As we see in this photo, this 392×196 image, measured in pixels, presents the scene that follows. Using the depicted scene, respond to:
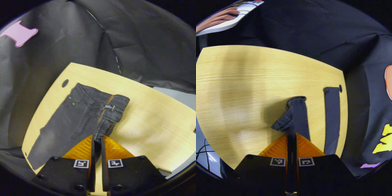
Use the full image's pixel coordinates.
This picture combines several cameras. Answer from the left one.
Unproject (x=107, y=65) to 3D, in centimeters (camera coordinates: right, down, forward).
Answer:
(9.1, -35.1, 77.0)

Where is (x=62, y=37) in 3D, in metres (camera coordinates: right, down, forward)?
(-0.227, -0.445, 0.399)

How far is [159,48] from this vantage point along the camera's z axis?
430mm

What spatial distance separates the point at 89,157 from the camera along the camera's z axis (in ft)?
0.237

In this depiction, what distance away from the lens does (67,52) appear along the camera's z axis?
0.496 metres

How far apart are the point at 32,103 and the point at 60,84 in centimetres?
28.4

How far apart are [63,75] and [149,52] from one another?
26.95 inches

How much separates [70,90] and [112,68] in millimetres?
618

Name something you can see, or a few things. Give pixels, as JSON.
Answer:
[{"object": "waist", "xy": [113, 107]}, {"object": "tabletop", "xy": [154, 122]}, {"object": "dark jeans", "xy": [75, 117]}]

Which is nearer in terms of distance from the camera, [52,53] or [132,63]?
[52,53]

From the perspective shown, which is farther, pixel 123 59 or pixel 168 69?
pixel 123 59

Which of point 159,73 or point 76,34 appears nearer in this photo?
point 76,34

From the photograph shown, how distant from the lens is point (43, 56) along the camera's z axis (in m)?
0.397

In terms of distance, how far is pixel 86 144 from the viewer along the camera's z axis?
0.349ft

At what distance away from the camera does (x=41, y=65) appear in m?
0.421

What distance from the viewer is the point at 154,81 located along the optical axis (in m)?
0.782

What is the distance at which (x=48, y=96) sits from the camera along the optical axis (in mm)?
496

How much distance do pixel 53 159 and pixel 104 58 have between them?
2.589 feet
